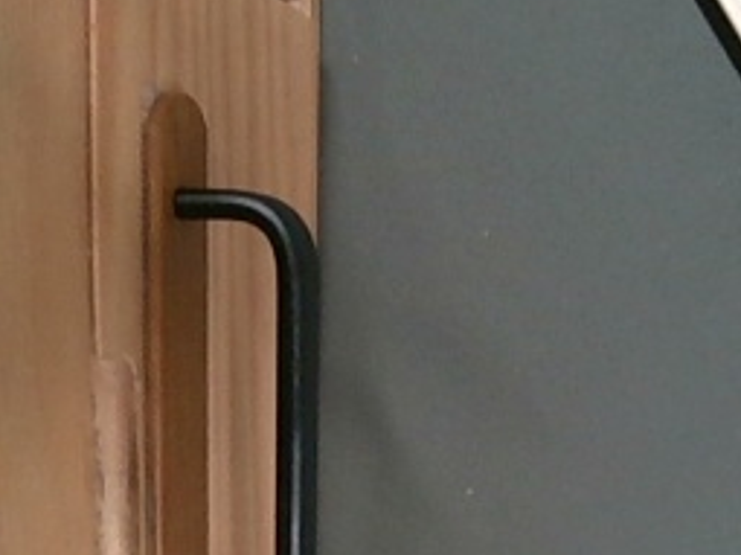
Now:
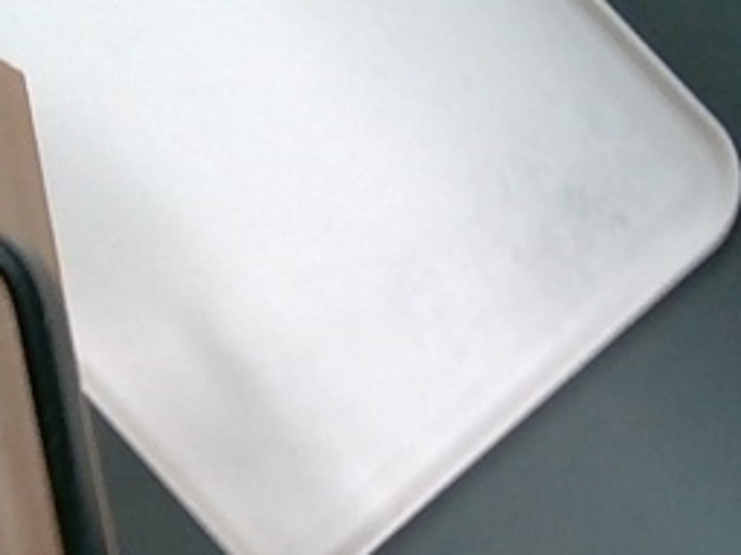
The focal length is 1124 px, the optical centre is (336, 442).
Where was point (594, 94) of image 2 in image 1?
out of view
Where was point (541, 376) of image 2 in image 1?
out of view
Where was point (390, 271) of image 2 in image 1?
out of view
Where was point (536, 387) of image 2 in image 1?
out of view
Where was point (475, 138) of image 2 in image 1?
out of view
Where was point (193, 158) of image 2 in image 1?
out of view
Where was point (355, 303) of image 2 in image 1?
out of view
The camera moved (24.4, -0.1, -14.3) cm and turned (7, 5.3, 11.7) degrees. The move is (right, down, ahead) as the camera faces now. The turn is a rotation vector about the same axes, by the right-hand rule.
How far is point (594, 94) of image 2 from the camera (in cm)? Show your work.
Match in image 1: out of view, so can't triangulate
Depth ≈ 45.9 cm
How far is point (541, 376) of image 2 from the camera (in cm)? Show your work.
Match in image 1: out of view, so can't triangulate
Depth ≈ 47.4 cm
